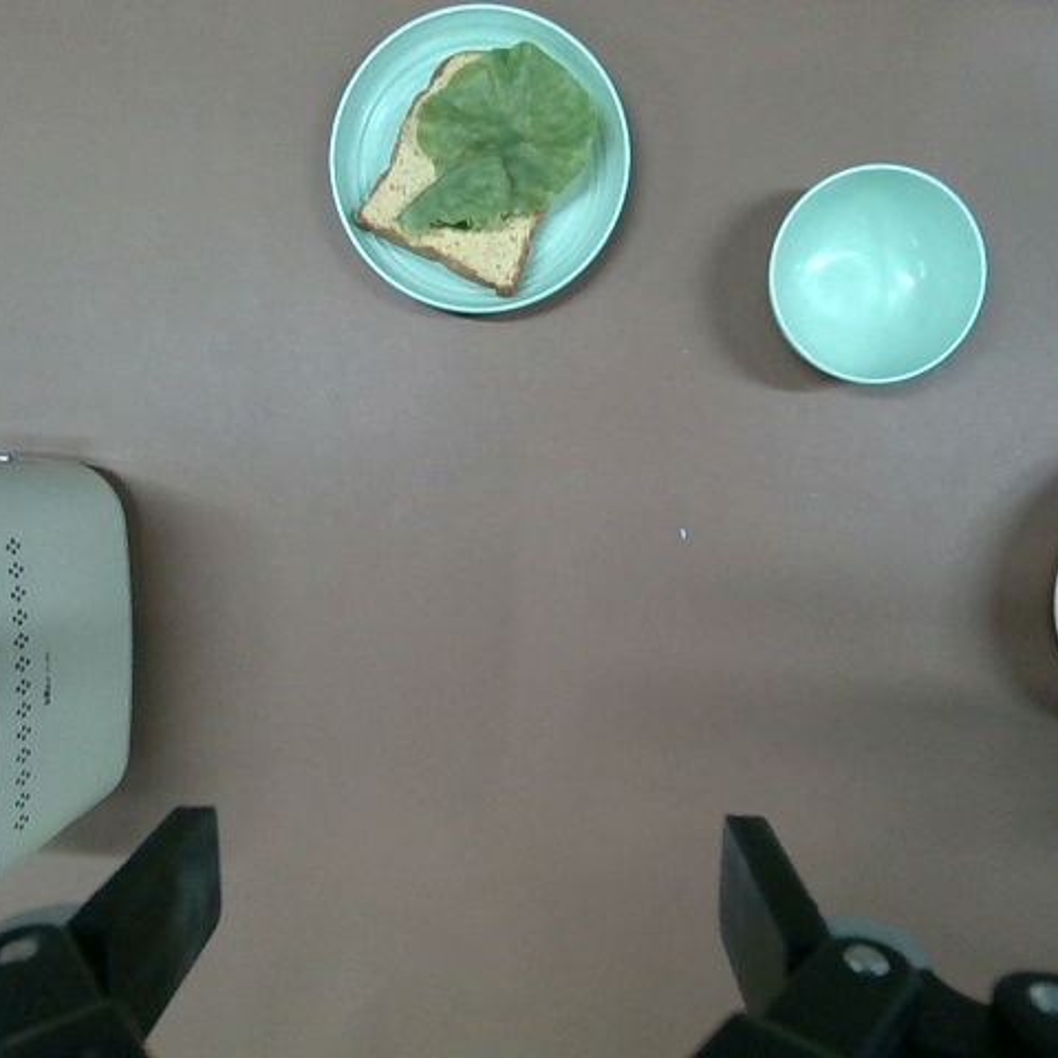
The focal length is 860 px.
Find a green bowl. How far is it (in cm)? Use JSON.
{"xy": [878, 274], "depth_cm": 57.5}
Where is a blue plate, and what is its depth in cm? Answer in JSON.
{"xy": [393, 76], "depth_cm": 57.2}
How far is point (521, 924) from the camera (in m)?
0.628
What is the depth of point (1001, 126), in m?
0.572
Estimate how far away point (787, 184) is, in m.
0.580
